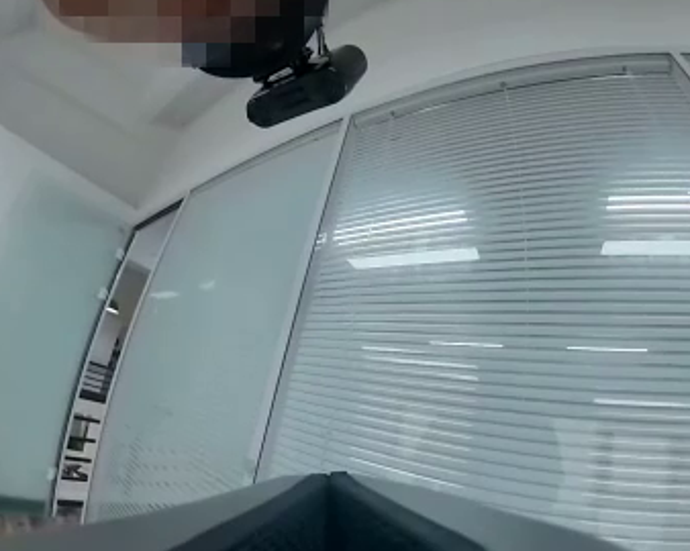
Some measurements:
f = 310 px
(1) What's the additional depth of point (533,247) compared with point (464,415)?
(A) 45 mm
(B) 144 mm
(C) 80 mm
(D) 258 mm
Solution: (C) 80 mm
(2) Which has more distance from the camera: point (101,92) or point (307,213)?
(A) point (307,213)
(B) point (101,92)
Solution: (B) point (101,92)
(3) Find the depth of point (468,229).
(A) 656 mm
(B) 398 mm
Solution: (A) 656 mm
(4) Estimate how far from the lens point (121,403) is.
(A) 1813 mm
(B) 647 mm
(C) 3034 mm
(D) 1083 mm
Solution: (D) 1083 mm
(5) How much distance separates the camera from point (392,290)?
(A) 1136 mm
(B) 679 mm
Solution: (B) 679 mm
